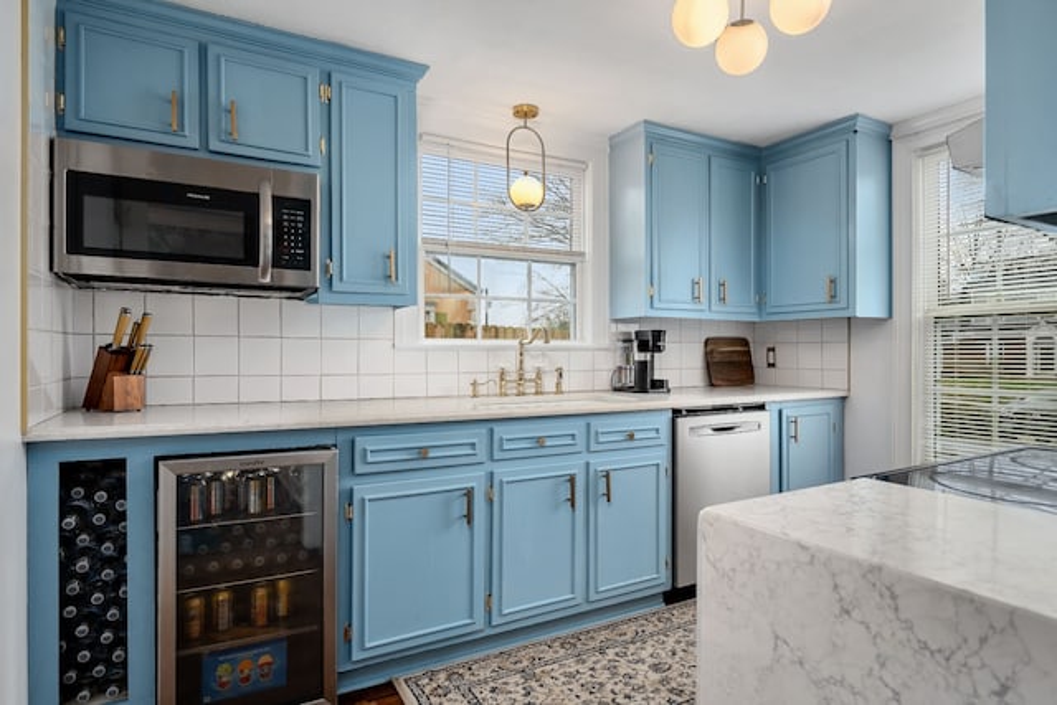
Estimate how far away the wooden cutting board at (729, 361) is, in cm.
400.4
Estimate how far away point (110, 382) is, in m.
2.213
